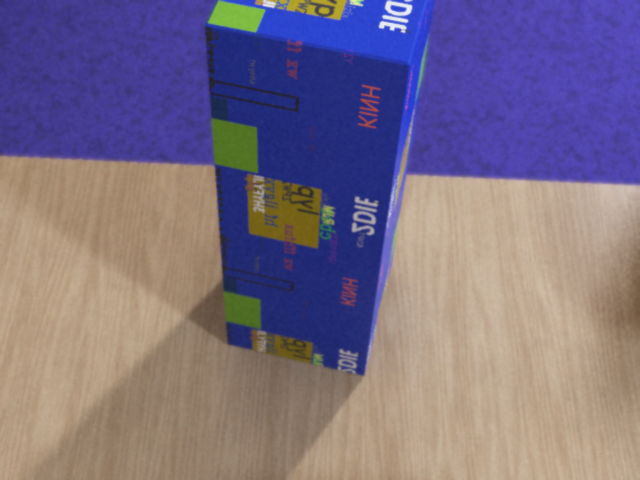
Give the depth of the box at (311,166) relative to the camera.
36.5 cm
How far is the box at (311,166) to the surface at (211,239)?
16.7 cm
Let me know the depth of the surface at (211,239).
52.1 cm
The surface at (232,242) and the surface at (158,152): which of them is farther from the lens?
the surface at (158,152)
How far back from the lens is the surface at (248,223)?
40.1 cm
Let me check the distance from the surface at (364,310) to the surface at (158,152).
112.8 cm
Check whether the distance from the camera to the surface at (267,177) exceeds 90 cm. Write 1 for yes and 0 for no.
0
